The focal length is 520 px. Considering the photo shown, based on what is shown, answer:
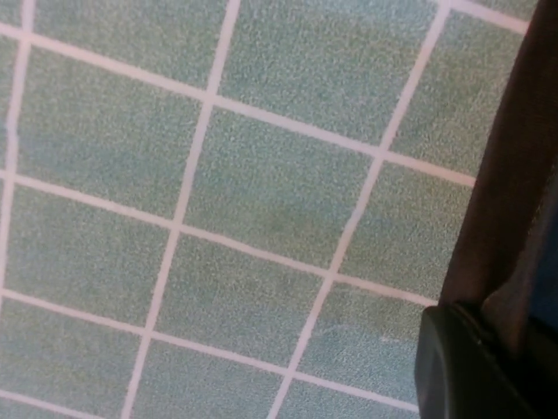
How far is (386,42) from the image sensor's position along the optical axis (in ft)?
0.427

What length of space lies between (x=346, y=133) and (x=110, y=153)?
6.4cm

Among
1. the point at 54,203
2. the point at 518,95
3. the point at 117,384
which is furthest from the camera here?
the point at 117,384

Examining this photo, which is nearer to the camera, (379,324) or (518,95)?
(518,95)

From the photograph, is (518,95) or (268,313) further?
(268,313)

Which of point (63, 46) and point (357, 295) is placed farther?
point (357, 295)

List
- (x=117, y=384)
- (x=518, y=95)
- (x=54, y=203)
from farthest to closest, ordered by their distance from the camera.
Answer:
(x=117, y=384) > (x=54, y=203) > (x=518, y=95)

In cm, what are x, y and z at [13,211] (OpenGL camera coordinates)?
(-7.7, -0.1, -15.1)

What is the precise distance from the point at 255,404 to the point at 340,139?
9.6 centimetres

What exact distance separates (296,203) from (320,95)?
31mm

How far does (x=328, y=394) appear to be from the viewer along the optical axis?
176mm

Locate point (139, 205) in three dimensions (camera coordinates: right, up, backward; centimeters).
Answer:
(-4.0, 0.1, -15.0)

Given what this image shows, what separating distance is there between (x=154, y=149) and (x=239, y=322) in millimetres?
61

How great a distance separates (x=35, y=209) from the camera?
0.151 meters

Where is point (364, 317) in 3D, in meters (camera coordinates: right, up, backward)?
(0.027, -0.034, -0.164)

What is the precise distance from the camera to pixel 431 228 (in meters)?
0.151

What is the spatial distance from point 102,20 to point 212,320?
92 millimetres

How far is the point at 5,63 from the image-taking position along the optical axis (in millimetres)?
133

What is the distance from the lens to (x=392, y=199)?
0.484 ft

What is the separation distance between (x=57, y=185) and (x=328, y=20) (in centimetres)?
8.6

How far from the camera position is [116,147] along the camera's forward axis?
0.143 metres

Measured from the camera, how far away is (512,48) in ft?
0.430

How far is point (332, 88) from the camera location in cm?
13.5
